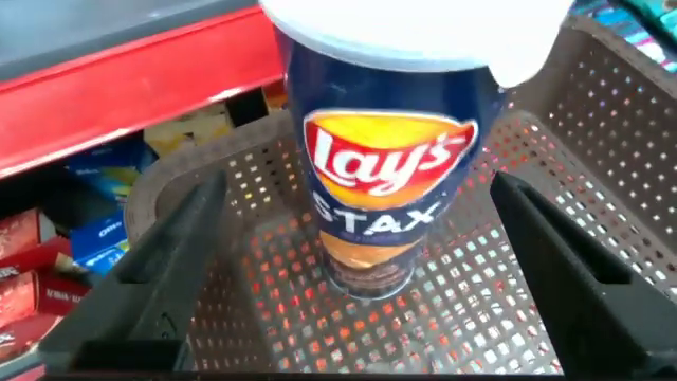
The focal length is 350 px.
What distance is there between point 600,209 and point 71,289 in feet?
1.978

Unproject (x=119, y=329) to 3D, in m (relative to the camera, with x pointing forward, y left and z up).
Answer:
(0.064, 0.041, -0.026)

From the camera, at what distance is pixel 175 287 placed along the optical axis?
0.081 m

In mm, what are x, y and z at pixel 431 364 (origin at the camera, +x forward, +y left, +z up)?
(222, -60, -113)

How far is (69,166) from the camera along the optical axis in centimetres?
45.3

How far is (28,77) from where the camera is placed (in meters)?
0.178

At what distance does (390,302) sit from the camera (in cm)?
23.6

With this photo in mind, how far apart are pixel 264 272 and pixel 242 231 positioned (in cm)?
3.3

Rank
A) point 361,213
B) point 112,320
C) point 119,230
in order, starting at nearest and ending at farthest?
1. point 112,320
2. point 361,213
3. point 119,230

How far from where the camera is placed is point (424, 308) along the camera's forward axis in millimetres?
236

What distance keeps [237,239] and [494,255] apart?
0.185 metres

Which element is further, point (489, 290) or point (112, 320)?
point (489, 290)

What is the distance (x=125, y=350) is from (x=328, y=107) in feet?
0.207

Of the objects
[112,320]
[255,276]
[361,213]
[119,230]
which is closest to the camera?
[112,320]

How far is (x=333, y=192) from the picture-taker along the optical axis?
11.1 centimetres

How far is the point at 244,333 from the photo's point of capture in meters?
0.211

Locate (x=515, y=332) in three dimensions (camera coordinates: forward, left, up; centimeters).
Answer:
(23.0, -11.9, -9.6)

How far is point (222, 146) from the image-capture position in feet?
0.686

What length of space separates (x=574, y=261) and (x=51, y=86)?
23.7 centimetres

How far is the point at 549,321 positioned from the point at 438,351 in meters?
0.155

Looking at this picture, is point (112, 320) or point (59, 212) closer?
point (112, 320)

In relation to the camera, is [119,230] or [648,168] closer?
[648,168]

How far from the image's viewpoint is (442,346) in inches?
8.93
